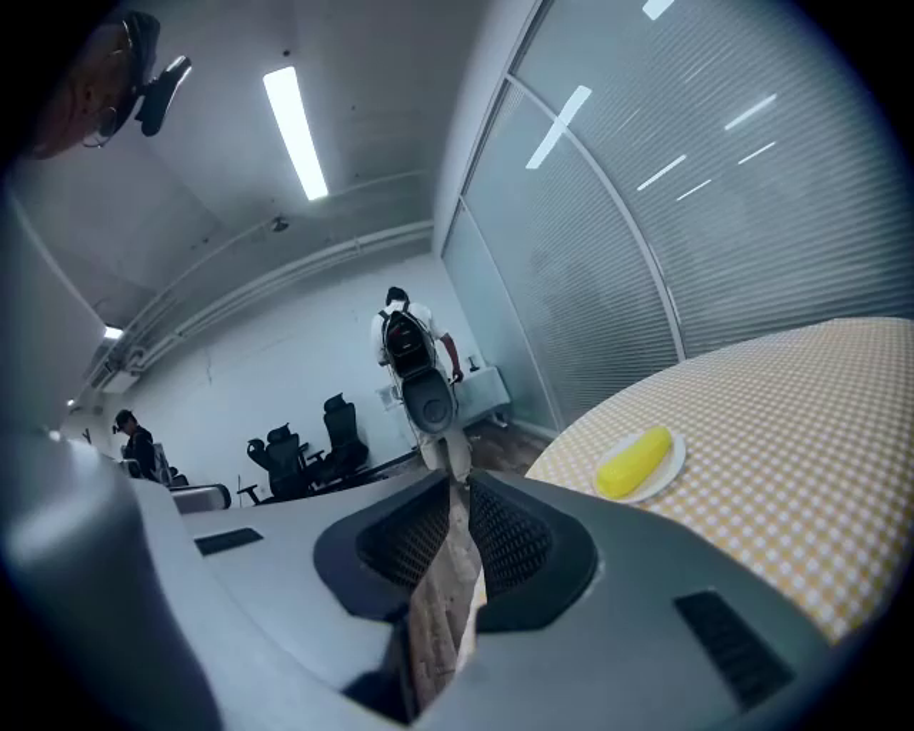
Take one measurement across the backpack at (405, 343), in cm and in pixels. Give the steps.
True size ≈ 44.9 cm
Edge pixels: (393, 312), (417, 373)
Size in the image = √((417 − 393)² + (373 − 312)²) = 66 px
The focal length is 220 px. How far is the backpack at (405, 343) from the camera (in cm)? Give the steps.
Depth = focal length × true size / size in the image = 220 × 44.9 / 66 = 149.7 cm
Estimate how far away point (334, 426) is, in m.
2.218
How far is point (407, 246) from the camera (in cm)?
288.7
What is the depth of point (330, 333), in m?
2.549
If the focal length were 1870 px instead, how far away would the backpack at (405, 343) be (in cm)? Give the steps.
Depth = focal length × true size / size in the image = 1870 × 44.9 / 66 = 1272.2 cm
